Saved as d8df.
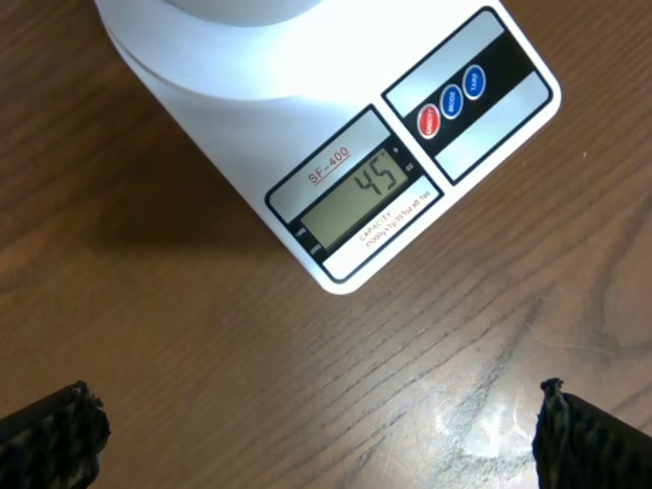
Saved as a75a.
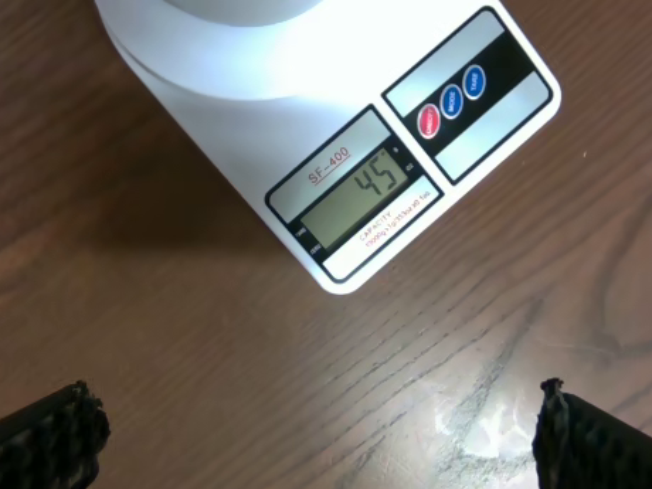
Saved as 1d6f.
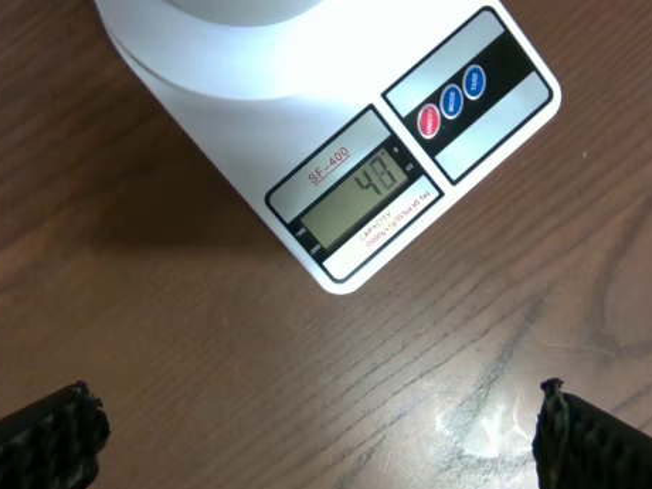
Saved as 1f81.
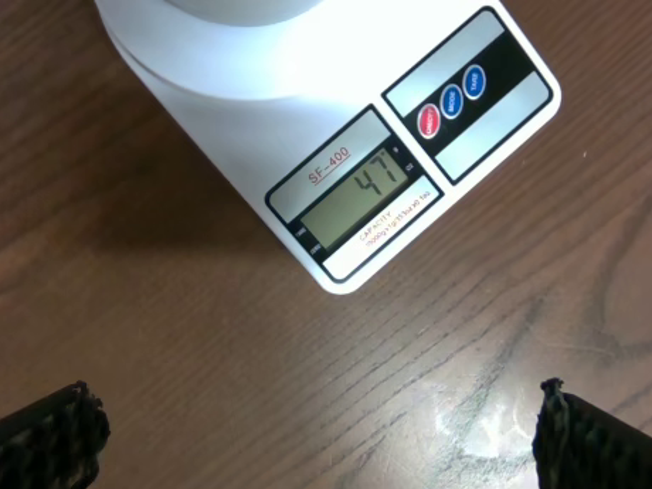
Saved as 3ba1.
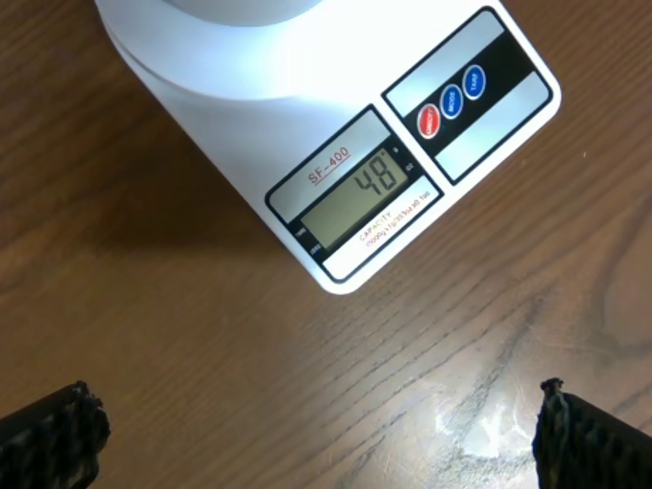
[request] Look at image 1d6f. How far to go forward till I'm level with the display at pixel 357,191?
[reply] 0.137 m
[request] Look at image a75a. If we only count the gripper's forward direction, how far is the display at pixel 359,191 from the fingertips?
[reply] 0.137 m
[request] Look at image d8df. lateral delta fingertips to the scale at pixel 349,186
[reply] right 0.012 m
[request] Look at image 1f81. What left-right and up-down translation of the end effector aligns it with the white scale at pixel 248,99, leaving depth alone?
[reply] left 0.033 m / up 0.044 m
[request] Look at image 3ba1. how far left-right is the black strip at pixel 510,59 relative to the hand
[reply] right 0.090 m
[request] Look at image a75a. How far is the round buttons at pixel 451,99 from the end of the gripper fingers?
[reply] 0.174 m
